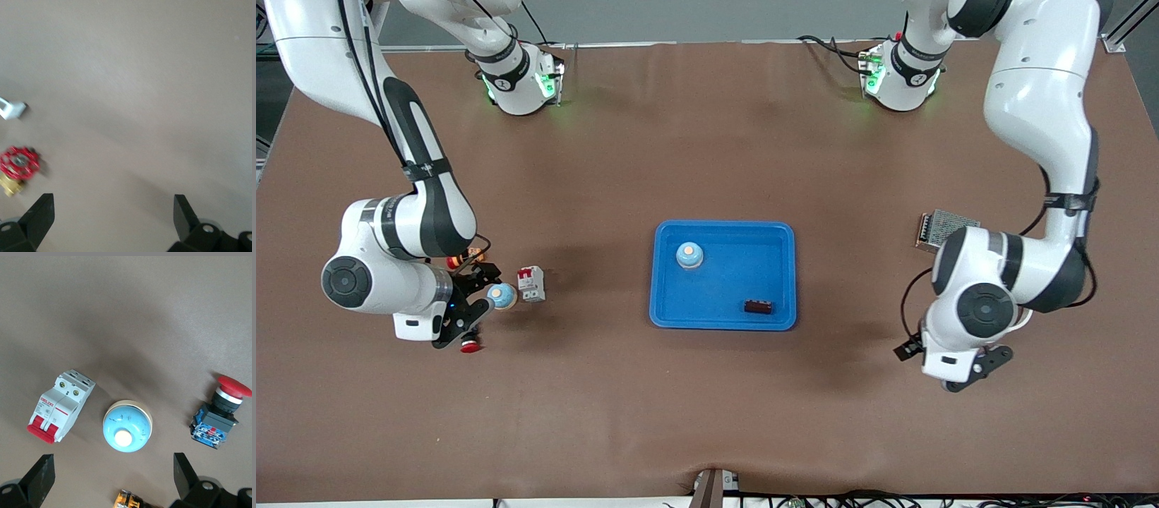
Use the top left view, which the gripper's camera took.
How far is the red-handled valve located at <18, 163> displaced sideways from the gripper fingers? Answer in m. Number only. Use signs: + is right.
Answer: -0.135
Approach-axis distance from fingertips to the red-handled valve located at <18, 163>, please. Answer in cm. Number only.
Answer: 10.9
